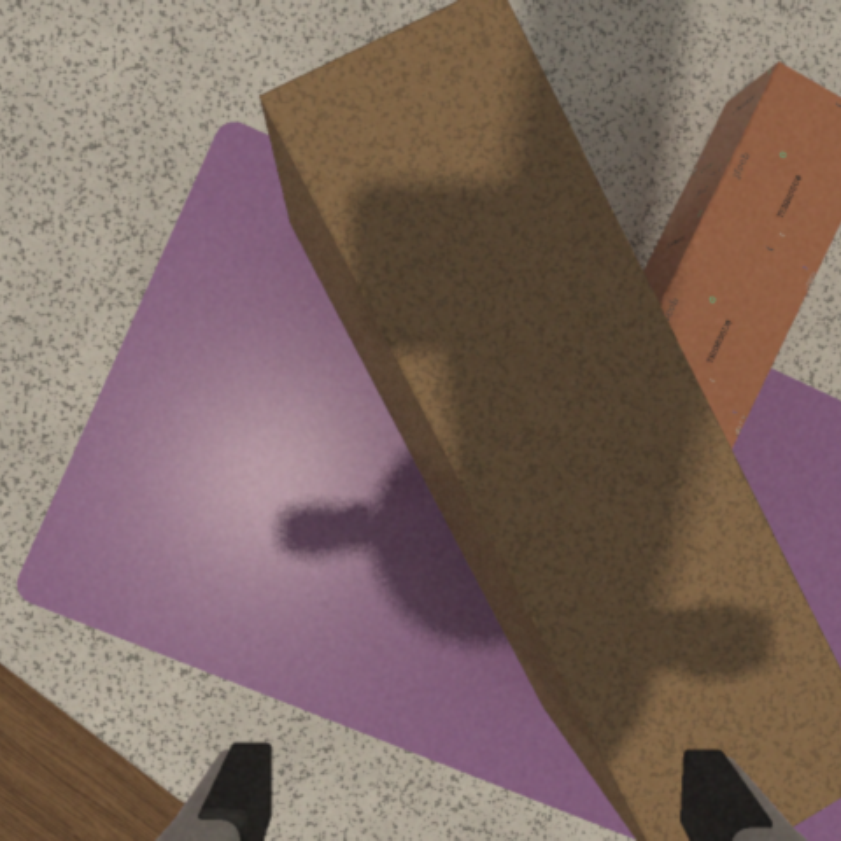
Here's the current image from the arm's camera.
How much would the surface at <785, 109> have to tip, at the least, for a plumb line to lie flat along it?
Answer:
90 degrees
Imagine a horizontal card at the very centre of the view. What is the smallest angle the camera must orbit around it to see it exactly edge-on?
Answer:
84 degrees
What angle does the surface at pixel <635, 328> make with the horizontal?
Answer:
0 degrees
